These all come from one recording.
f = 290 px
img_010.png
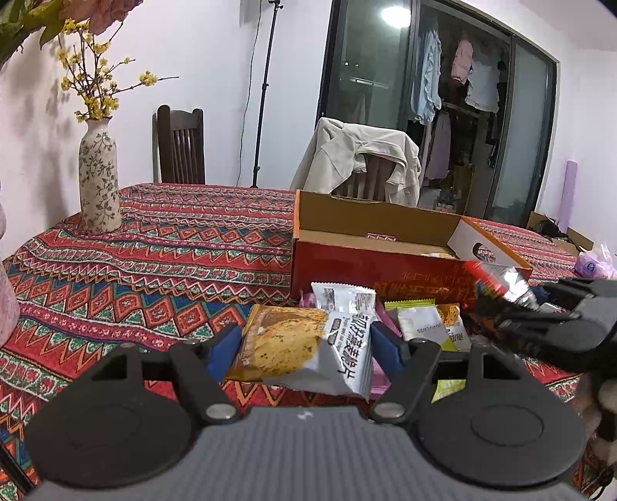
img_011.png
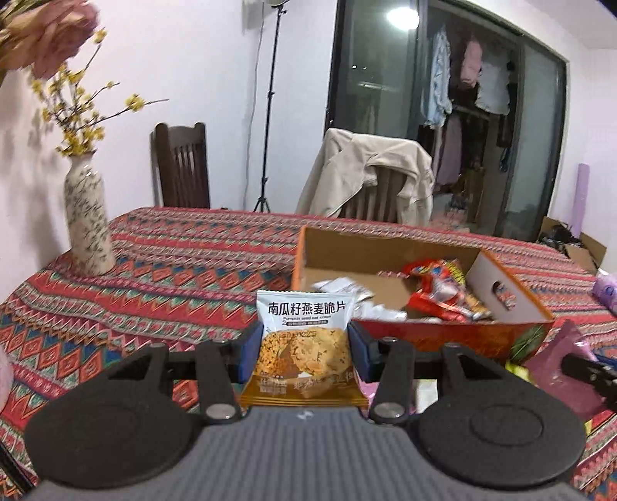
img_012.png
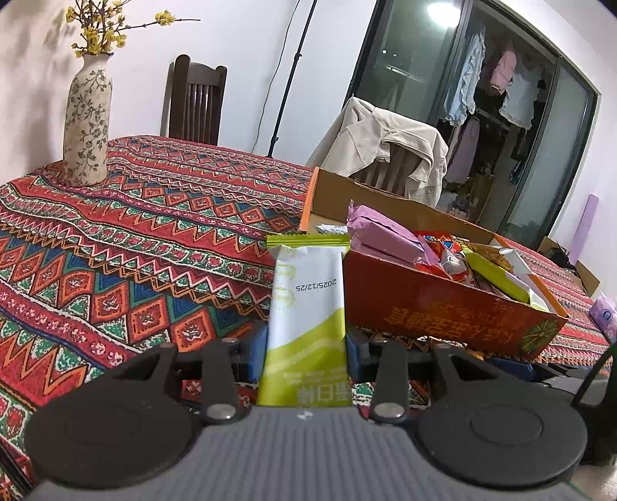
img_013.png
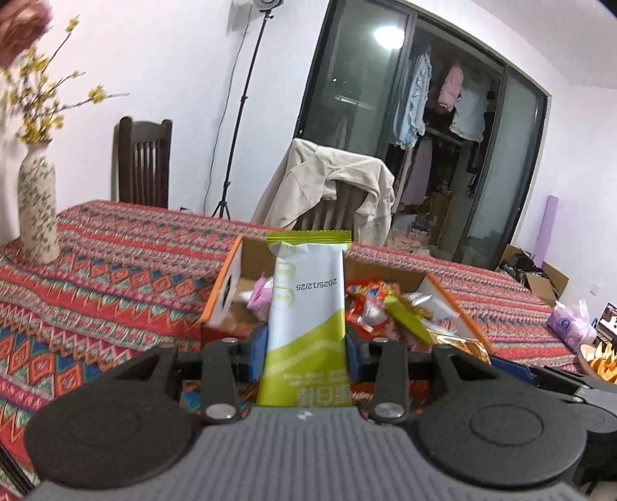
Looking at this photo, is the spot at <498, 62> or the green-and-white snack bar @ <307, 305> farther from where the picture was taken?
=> spot at <498, 62>
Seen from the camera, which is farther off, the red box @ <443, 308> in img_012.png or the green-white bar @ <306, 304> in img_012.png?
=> red box
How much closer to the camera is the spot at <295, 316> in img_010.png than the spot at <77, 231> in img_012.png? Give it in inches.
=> 3.4
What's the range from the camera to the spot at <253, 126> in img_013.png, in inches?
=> 66.5
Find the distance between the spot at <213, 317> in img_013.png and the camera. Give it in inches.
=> 10.3
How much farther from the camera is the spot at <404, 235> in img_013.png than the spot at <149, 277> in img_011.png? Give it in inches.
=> 134.5
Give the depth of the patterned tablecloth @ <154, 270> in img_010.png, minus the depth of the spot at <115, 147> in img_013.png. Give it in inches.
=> -13.5
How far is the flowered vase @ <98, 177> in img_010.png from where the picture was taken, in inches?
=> 14.0
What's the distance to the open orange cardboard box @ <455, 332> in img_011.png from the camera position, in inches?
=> 9.7
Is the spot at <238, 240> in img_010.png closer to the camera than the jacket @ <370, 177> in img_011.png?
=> yes
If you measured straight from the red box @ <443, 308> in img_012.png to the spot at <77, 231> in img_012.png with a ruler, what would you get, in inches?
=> 14.0
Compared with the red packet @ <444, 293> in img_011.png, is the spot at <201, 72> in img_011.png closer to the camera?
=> no
